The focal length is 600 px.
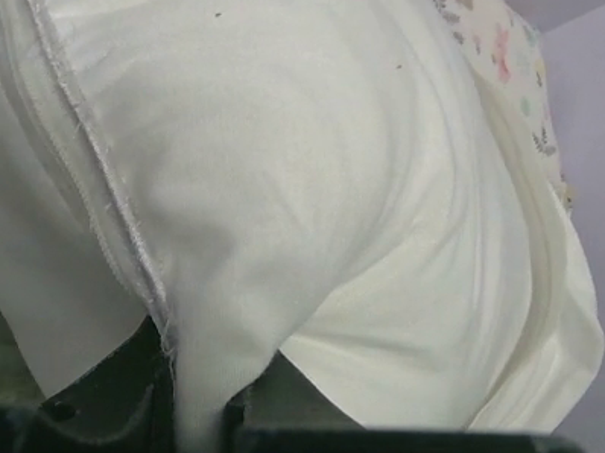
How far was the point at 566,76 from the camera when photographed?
90.6cm

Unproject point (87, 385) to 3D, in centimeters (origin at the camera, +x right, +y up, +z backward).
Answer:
(-3.1, -2.3, -8.4)

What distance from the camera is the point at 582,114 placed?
2.892 ft

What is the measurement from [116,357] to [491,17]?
0.768 m

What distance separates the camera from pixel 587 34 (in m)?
0.896

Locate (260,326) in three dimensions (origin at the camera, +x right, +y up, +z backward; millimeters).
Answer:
(-8, -18, -109)

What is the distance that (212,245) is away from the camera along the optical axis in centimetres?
11.2

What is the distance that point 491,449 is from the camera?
34 mm

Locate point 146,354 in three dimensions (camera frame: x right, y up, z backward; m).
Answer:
(-0.026, -0.022, -0.098)

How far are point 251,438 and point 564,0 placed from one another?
97.0cm

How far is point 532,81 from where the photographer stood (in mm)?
826

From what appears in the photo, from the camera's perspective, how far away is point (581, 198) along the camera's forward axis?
863 mm

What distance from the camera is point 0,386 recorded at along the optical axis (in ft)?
1.103

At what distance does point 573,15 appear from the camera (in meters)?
0.905
